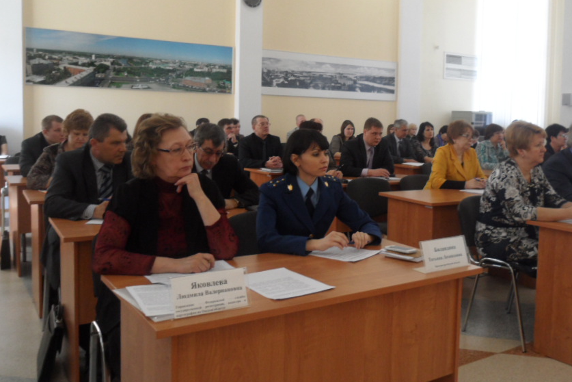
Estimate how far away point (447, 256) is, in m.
2.006
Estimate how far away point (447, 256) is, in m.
2.006
